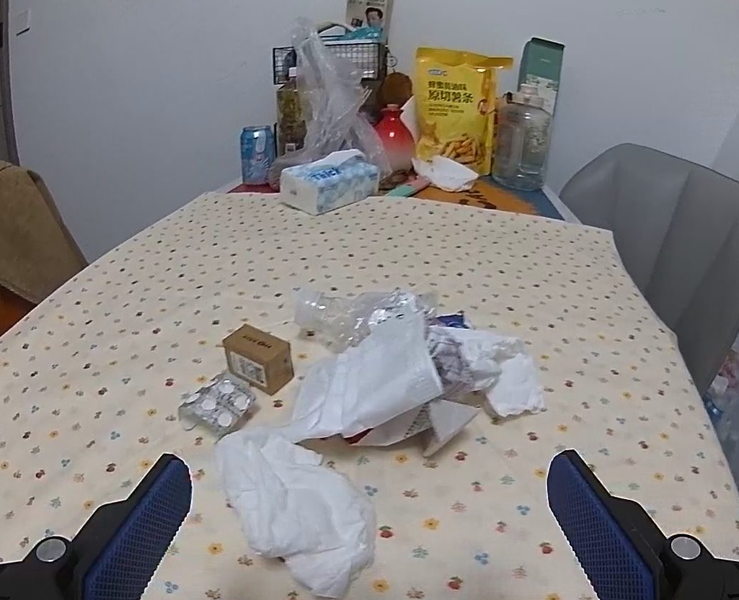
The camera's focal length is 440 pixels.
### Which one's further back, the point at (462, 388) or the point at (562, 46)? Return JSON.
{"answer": "point at (562, 46)"}

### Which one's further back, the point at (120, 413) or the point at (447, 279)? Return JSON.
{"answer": "point at (447, 279)"}

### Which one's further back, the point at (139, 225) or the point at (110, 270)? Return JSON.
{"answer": "point at (139, 225)"}

